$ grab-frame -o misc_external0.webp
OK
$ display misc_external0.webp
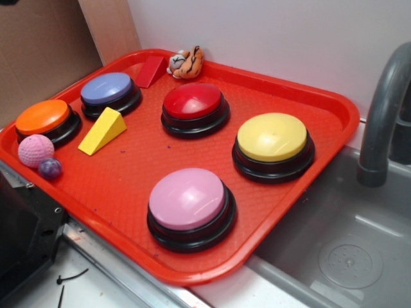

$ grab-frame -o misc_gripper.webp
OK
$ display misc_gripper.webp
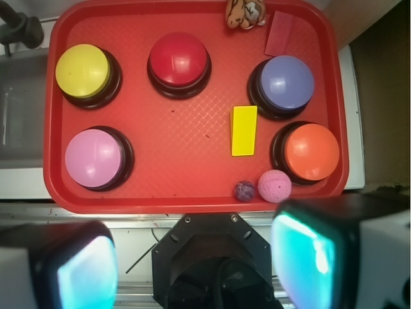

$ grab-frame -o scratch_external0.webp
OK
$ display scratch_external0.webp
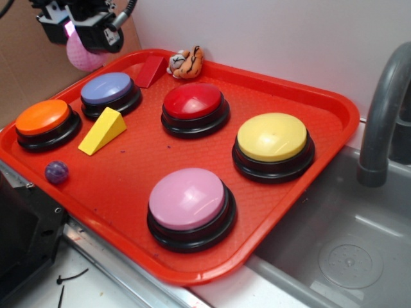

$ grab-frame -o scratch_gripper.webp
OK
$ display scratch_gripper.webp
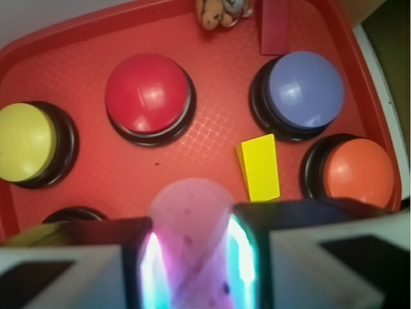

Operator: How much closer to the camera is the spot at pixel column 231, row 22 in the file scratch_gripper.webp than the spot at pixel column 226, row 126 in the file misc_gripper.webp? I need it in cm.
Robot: 7.9 centimetres
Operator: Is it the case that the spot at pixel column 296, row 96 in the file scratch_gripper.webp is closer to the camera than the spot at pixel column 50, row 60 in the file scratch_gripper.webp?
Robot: yes
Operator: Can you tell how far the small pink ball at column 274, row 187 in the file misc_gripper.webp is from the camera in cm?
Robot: 24.8 centimetres
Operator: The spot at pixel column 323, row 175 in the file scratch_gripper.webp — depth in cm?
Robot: 18.0 centimetres
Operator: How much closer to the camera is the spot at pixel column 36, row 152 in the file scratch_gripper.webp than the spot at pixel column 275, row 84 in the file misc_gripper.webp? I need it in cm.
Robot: 8.4 centimetres
